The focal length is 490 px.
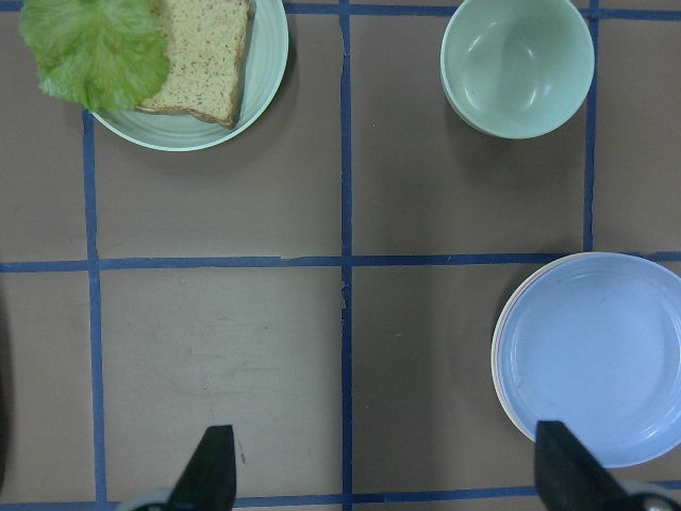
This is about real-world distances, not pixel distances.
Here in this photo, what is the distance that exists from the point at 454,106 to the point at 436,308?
0.192m

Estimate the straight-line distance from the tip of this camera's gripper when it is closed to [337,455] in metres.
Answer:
0.361

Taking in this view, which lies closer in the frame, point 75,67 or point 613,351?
point 75,67

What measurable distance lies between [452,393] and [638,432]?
0.185m

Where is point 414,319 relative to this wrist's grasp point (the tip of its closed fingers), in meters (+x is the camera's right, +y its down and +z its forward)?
(0.057, 0.006, 0.328)

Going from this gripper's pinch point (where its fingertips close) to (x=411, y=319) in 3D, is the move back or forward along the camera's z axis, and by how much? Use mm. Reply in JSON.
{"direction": "forward", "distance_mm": 328}

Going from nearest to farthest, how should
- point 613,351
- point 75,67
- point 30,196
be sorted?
point 75,67 → point 30,196 → point 613,351

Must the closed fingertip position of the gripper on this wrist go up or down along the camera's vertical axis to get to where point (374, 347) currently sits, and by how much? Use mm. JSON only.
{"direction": "down", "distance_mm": 34}

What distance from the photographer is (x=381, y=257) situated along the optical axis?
483 mm

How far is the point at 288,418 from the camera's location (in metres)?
0.487

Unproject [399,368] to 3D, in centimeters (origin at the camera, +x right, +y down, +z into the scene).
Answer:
(5.4, 11.4, 49.0)

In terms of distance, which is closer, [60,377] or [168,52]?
[168,52]

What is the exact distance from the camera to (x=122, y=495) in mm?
483

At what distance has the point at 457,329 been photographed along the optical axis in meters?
0.492

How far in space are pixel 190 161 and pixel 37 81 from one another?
0.520 ft

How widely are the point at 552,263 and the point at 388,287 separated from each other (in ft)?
0.512

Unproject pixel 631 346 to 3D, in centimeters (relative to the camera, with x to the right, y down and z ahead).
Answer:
(28.8, 9.2, 49.4)

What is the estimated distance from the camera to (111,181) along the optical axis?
1.529ft

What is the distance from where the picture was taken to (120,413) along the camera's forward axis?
0.478 m

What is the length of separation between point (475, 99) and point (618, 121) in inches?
5.92

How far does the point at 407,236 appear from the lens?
0.484 meters

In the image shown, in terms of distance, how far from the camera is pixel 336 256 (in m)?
0.481

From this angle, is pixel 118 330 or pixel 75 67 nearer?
pixel 75 67

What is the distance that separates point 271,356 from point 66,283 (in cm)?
20.7

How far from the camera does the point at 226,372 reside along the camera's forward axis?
0.481 metres

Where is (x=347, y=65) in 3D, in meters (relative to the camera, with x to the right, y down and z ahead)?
(0.002, -0.181, 0.471)

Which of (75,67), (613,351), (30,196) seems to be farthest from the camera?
(613,351)
